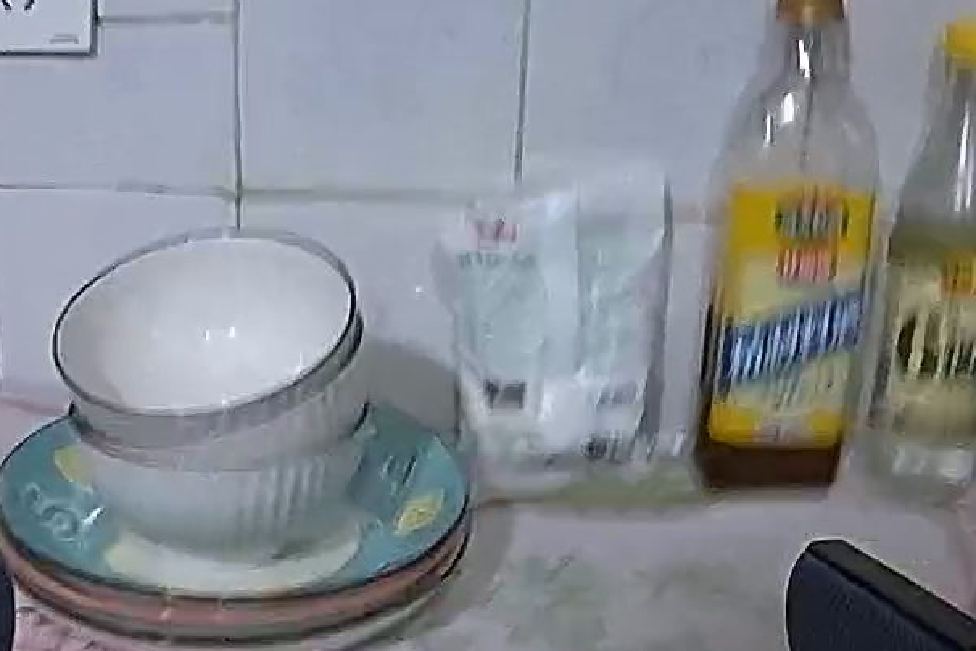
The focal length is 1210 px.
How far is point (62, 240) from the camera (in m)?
0.66
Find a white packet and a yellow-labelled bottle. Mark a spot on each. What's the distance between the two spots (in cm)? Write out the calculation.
White packet: at (554, 276), depth ≈ 60.3 cm
Yellow-labelled bottle: at (804, 160), depth ≈ 55.4 cm
Offset in the image plane ≈ 12.9 cm
Depth offset = 60.3 - 55.4 = 4.9 cm
Total distance = √(offset in the image plane² + depth offset²) = √(12.9² + 4.9²) = 13.8 cm
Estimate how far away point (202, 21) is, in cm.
62.0
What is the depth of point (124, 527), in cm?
45.8
